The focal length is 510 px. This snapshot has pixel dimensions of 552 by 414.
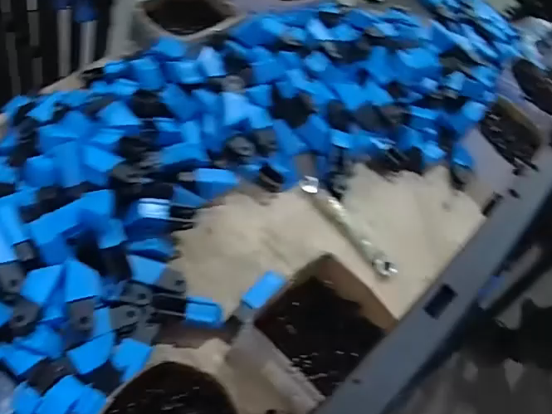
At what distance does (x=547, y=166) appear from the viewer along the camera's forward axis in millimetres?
396

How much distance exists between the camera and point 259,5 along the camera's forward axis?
84.8 centimetres

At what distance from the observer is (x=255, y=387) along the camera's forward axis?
1.781 feet

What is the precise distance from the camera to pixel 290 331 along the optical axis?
584mm

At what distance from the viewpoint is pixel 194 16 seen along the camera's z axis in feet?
2.63

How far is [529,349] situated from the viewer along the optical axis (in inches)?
58.43

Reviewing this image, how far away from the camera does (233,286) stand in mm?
609

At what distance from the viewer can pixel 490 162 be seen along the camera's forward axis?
0.78 meters

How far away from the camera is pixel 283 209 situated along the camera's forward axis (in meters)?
0.69

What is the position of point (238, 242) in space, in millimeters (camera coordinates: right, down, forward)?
(-47, 45, 642)
